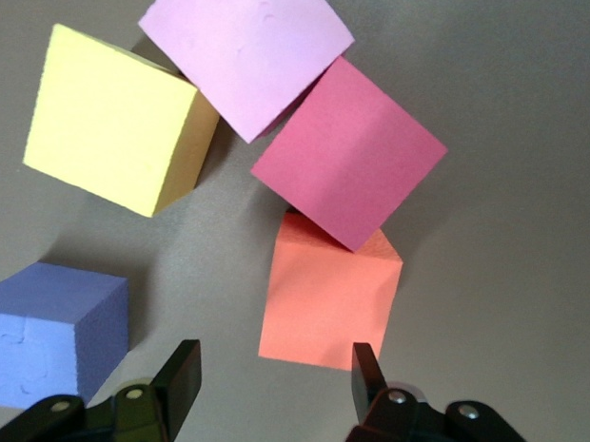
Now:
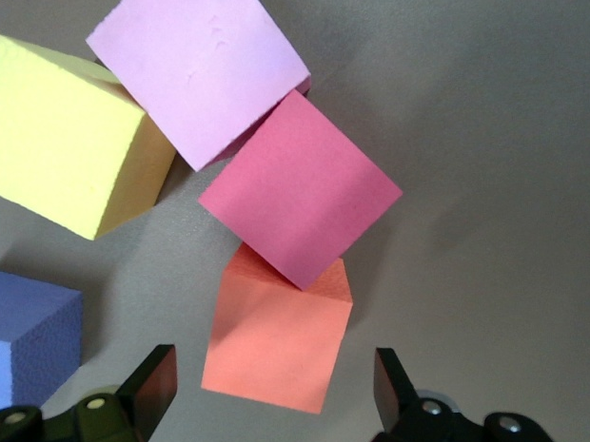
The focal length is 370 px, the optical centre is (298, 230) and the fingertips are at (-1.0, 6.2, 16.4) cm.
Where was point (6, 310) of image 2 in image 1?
[62, 297]
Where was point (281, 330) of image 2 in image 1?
[334, 294]
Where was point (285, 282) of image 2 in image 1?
[336, 246]
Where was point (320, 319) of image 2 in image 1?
[371, 280]
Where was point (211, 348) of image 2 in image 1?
[267, 315]
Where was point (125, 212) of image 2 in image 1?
[174, 191]
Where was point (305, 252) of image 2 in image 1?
[356, 214]
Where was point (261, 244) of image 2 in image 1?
[313, 210]
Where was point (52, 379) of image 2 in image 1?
[107, 363]
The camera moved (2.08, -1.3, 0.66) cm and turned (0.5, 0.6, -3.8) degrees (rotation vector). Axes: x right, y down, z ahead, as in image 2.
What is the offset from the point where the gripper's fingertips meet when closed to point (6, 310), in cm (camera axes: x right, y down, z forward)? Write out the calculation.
In image 1: (62, 297)
Lens distortion: small
Without the rotation = (62, 297) rotated by (-0.5, -0.6, 3.8) degrees = (52, 285)
Shift in x = 52 - 6 = 46 px
Pixels from centre = 52 - 298 = -246 px
Depth = (focal length · move right - pixels from centre · move ahead) / shift = (370 · 2.08 - (-246) · 0.66) / 46 = (769.6 - (-162.36)) / 46 = 931.96 / 46 = 20.3 cm
Right of the camera ≈ -16.3 cm
Down from the camera ≈ 4.5 cm
Offset = (right, down, depth) - fingertips = (-16.3, 4.5, 20.3) - (-1.0, 6.2, 16.4) = (-15.3, -1.7, 3.9) cm
Would closing now pinch that exact spot? no
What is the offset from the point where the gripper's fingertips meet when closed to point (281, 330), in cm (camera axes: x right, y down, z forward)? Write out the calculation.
In image 1: (334, 294)
Lens distortion: small
Without the rotation = (334, 294) rotated by (-0.5, -0.6, 3.8) degrees = (326, 299)
Shift in x = 326 - 281 = 45 px
Pixels from centre = 326 - 298 = 28 px
Depth = (focal length · move right - pixels from centre · move ahead) / shift = (370 · 2.08 - 28 · 0.66) / 45 = (769.6 - 18.48) / 45 = 751.12 / 45 = 16.7 cm
Right of the camera = (x - centre x) · depth / focal length = (281 - 298) · 16.7 / 370 = -0.8 cm
Down from the camera = (y - centre y) · depth / focal length = (330 - 230) · 16.7 / 370 = 4.5 cm
Offset = (right, down, depth) - fingertips = (-0.8, 4.5, 16.7) - (-1.0, 6.2, 16.4) = (0.2, -1.7, 0.3) cm
Would closing now pinch that exact spot? maybe
